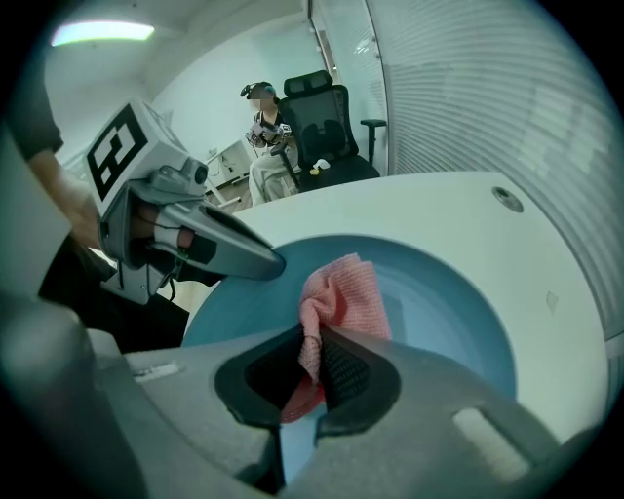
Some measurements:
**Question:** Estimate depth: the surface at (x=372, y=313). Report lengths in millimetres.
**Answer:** About 97 millimetres from the camera.

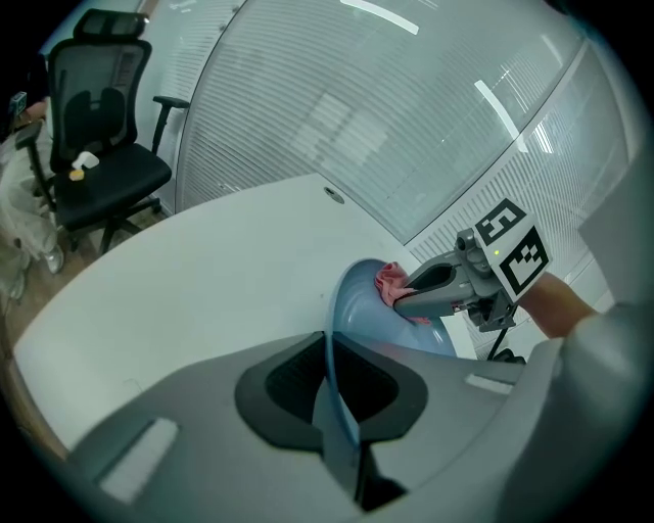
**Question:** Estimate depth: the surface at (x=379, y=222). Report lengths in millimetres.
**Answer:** About 511 millimetres from the camera.

